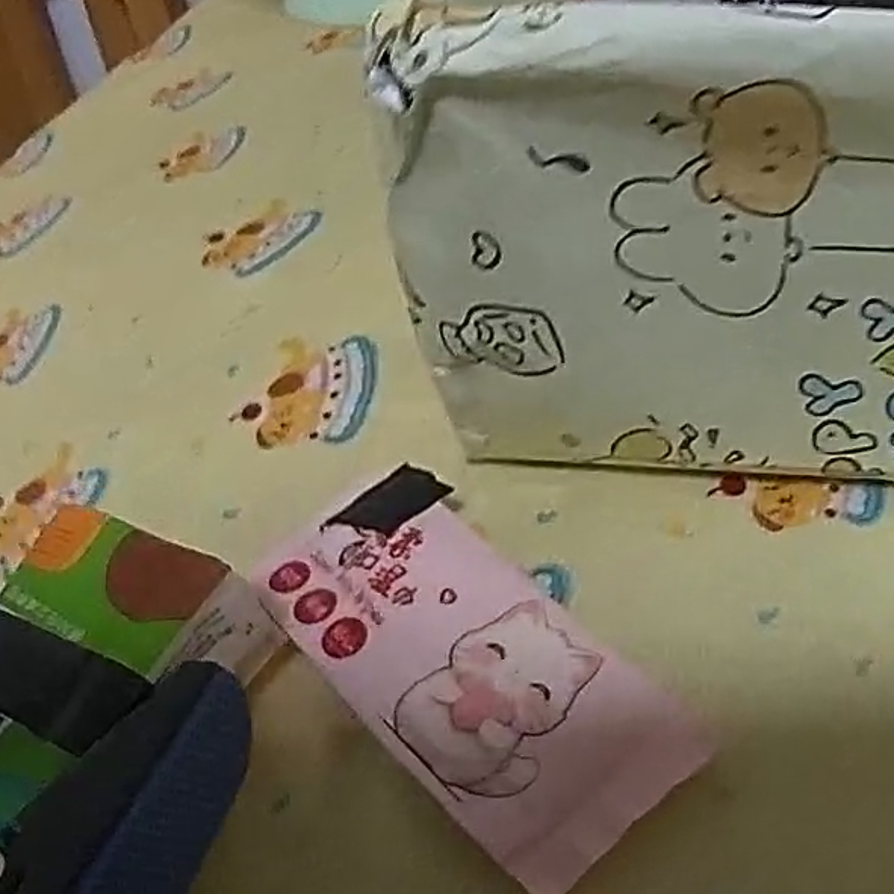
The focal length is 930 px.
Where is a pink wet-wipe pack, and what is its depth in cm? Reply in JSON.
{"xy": [534, 735], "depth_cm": 14.3}
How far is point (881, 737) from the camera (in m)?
0.14
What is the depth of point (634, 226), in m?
0.14
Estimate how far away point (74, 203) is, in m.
0.31
